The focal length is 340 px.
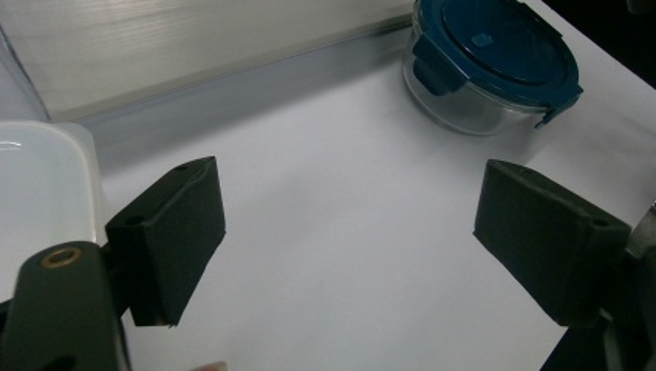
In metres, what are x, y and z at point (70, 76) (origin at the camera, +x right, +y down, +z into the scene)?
(-0.165, -0.070, 0.213)

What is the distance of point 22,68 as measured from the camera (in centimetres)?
20.6

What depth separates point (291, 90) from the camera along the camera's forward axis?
11.00 inches

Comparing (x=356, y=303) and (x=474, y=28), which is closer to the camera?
(x=356, y=303)

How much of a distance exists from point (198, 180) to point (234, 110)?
178 millimetres

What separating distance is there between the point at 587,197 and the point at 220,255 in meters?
0.333

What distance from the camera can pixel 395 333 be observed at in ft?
0.667

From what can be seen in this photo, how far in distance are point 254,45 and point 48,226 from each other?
200 mm

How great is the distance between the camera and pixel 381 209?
0.245 meters

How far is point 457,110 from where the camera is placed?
28.2cm

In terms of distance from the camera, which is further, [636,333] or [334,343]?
[334,343]

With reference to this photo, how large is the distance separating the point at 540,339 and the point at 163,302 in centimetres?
25.3

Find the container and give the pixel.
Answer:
(495, 62)

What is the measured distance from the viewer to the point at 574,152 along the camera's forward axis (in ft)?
1.137

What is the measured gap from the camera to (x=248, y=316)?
185mm

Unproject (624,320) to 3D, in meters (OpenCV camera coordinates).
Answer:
(0.059, 0.027, 0.067)

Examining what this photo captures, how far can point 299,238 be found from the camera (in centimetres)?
21.7

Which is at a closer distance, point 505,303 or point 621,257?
point 621,257
